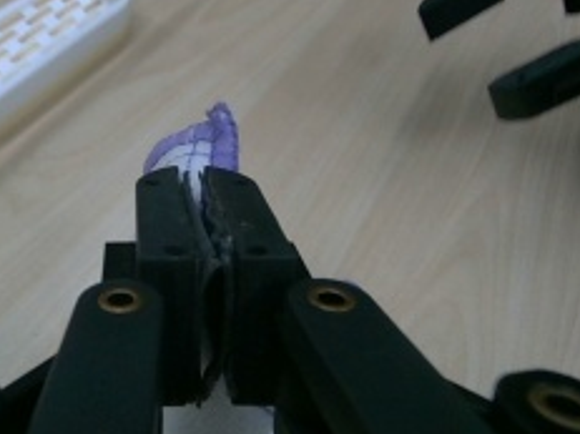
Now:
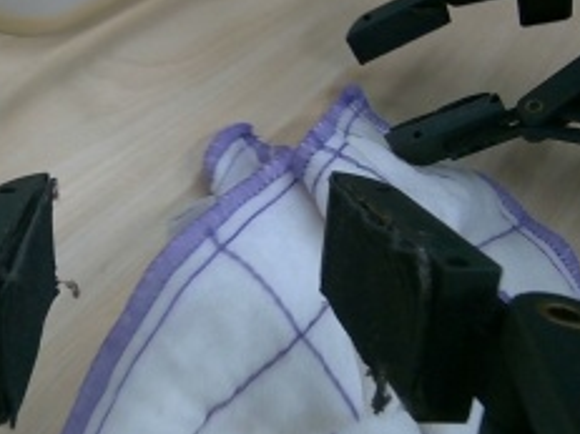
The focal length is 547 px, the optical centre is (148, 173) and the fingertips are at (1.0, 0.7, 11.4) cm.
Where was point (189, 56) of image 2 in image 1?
[101, 140]
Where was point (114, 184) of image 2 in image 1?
[39, 261]
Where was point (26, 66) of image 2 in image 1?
out of view
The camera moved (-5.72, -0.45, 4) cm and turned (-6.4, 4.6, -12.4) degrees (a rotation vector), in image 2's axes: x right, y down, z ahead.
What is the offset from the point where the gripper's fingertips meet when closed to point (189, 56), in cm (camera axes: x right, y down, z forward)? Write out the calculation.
In image 1: (101, 140)
Lens distortion: small
Without the rotation = (101, 140) rotated by (6.4, -4.6, 12.4) degrees = (71, 63)
Parallax in x = 71 − 189 = -118 px
Pixels from centre = 71 − 148 = -77 px
Depth = (focal length × move right − pixels from centre × move ahead) ÷ parallax = (547 × (-5.72) − (-77) × 4) ÷ (-118) = (-3128.84 − (-308)) ÷ (-118) = -2820.84 ÷ (-118) = 23.9 cm
Right of the camera = (x − centre x) × depth ÷ focal length = (189 − 148) × 23.9 ÷ 547 = 1.8 cm
Down from the camera = (y − centre y) × depth ÷ focal length = (56 − 173) × 23.9 ÷ 547 = -5.1 cm
From the fingertips = (right, down, depth) − fingertips = (1.8, -5.1, 23.9) − (1.0, 0.7, 11.4) = (0.8, -5.8, 12.5) cm
Would closing now pinch that exact spot? no
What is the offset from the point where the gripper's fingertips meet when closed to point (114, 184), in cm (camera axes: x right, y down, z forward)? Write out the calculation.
In image 1: (39, 261)
Lens distortion: small
Without the rotation = (39, 261) rotated by (6.4, -4.6, 12.4) degrees = (-16, 170)
Parallax in x = -16 − 114 = -130 px
Pixels from centre = -16 − 148 = -164 px
Depth = (focal length × move right − pixels from centre × move ahead) ÷ parallax = (547 × (-5.72) − (-164) × 4) ÷ (-130) = (-3128.84 − (-656)) ÷ (-130) = -2472.84 ÷ (-130) = 19.0 cm
Right of the camera = (x − centre x) × depth ÷ focal length = (114 − 148) × 19.0 ÷ 547 = -1.2 cm
Down from the camera = (y − centre y) × depth ÷ focal length = (184 − 173) × 19.0 ÷ 547 = 0.4 cm
From the fingertips = (right, down, depth) − fingertips = (-1.2, 0.4, 19.0) − (1.0, 0.7, 11.4) = (-2.2, -0.3, 7.6) cm
Would closing now pinch that exact spot? no
